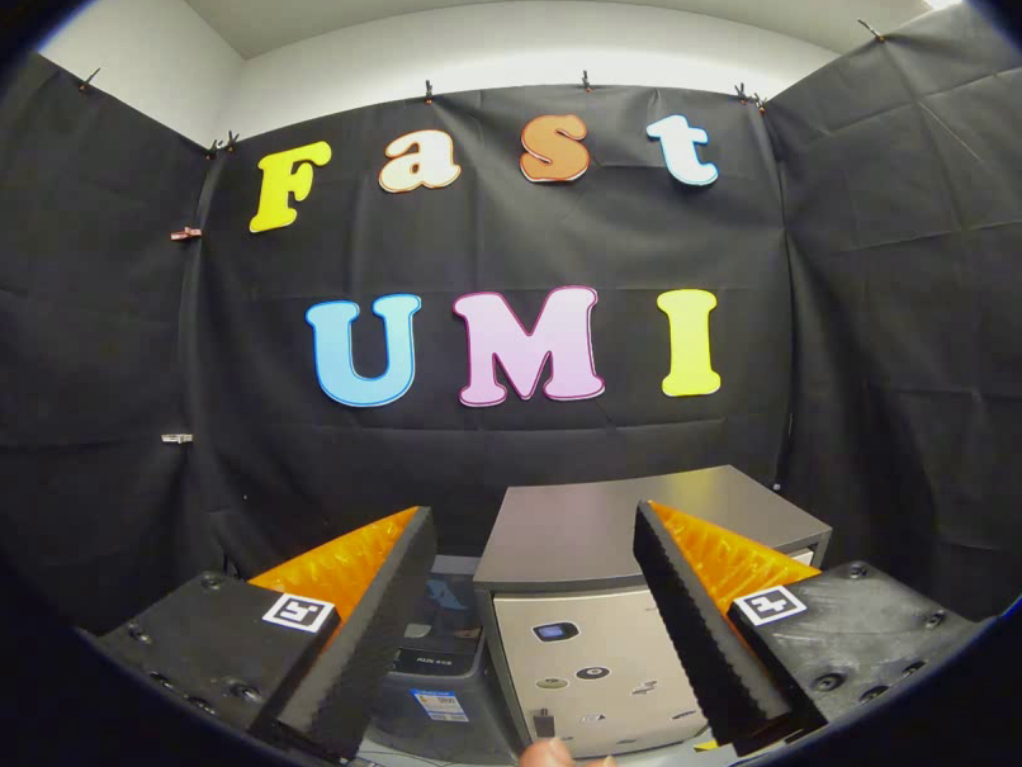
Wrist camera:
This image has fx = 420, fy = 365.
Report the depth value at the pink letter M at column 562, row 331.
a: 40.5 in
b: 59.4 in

a

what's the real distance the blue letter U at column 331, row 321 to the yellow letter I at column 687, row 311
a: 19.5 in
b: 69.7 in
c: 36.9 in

c

